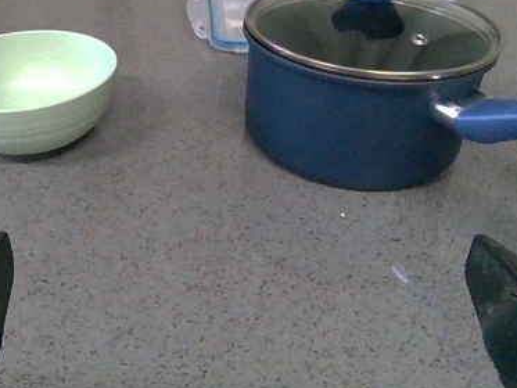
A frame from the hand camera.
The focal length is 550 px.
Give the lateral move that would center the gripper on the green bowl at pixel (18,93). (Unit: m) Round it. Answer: 0.14 meters to the left
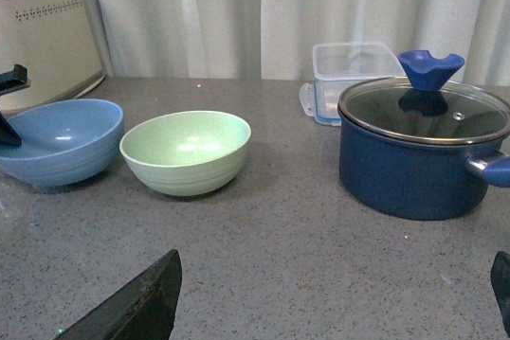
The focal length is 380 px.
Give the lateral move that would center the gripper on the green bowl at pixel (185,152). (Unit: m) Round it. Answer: 0.14 meters to the left
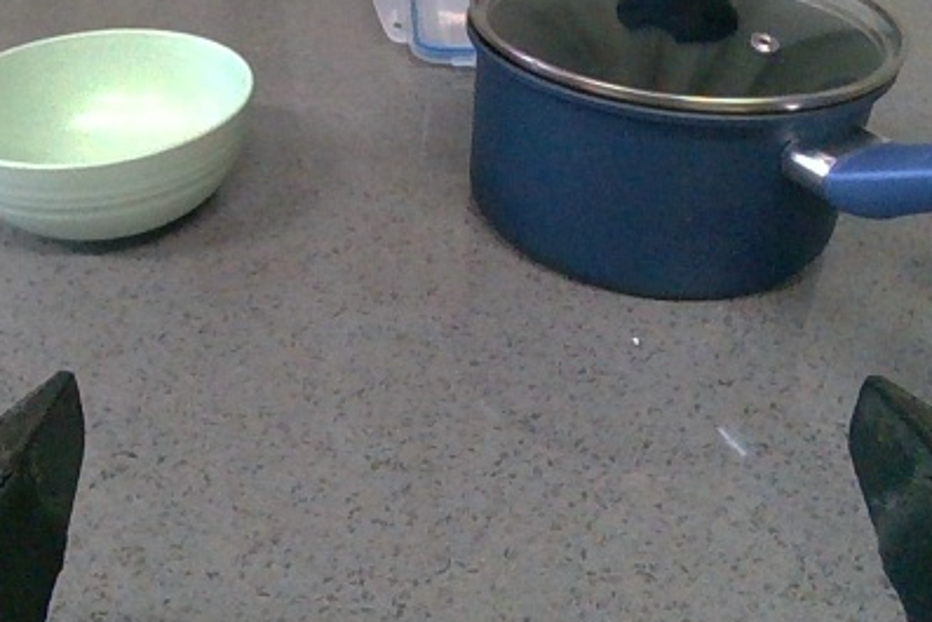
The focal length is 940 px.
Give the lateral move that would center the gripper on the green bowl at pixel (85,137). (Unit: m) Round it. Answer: 0.15 meters to the left
